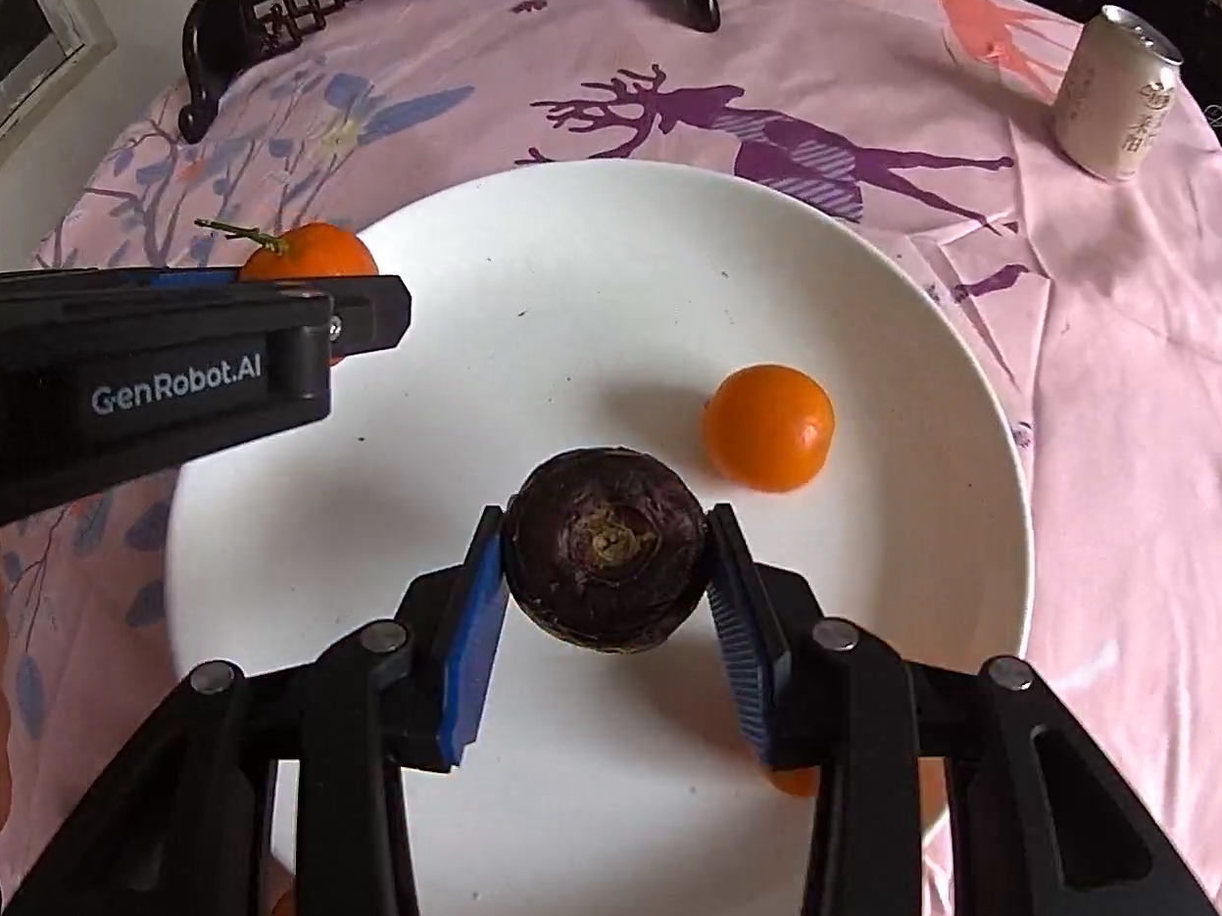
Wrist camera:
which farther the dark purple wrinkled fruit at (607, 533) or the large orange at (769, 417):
The large orange.
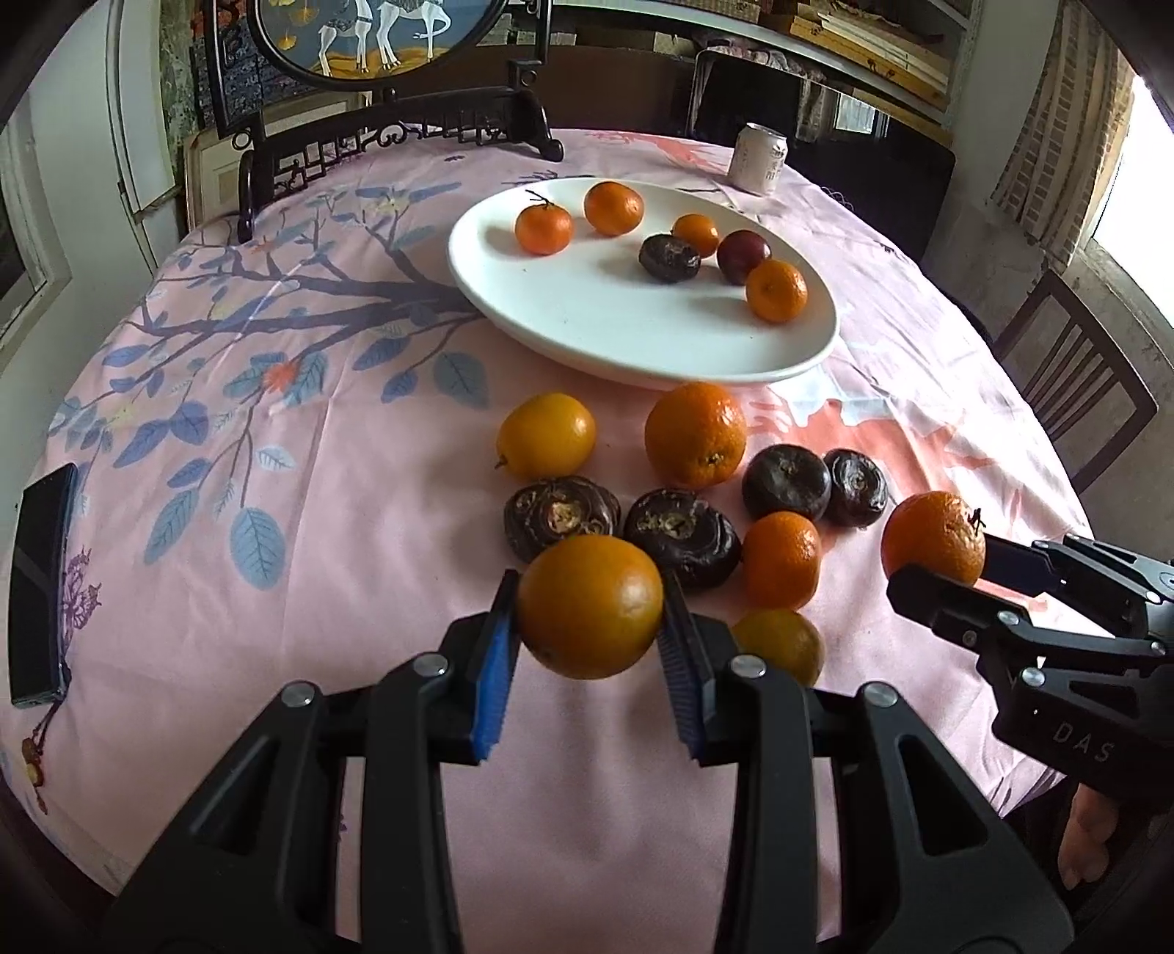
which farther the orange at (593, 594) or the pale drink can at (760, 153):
The pale drink can.
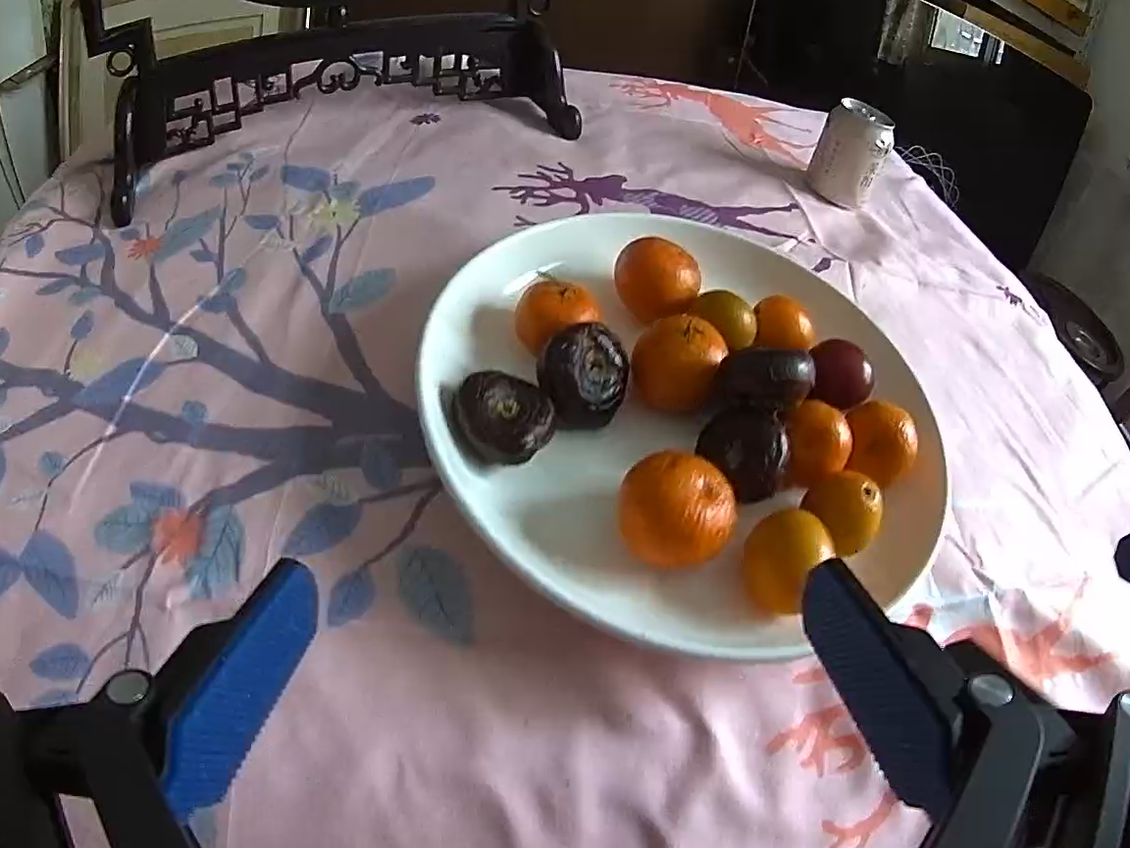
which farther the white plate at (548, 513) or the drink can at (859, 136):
The drink can.
